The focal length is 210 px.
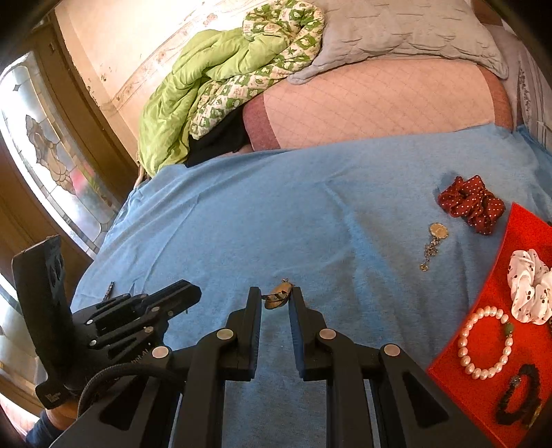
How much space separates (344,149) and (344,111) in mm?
111

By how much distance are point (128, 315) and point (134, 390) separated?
14.0cm

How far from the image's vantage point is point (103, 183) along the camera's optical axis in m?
0.86

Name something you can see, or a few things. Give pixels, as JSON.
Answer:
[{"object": "stained-glass window", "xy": [51, 165]}]

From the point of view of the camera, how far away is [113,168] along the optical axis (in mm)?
904

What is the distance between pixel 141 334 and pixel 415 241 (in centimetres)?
27.6

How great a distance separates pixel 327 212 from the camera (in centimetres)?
29.2

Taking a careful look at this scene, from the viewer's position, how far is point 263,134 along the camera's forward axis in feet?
1.73

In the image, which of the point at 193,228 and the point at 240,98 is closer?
the point at 193,228

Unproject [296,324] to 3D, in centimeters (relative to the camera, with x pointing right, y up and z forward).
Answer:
(1.1, -3.9, 8.8)

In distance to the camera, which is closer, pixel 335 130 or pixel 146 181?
pixel 335 130

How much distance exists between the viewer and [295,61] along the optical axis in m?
0.39

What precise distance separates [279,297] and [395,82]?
524mm

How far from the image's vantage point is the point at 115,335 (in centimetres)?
10.8

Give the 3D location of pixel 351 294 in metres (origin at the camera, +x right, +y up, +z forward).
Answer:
(0.080, -0.058, 0.197)

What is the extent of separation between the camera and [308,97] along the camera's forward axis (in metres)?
0.42

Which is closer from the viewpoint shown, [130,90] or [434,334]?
[434,334]

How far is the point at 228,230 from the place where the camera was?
35.3 centimetres
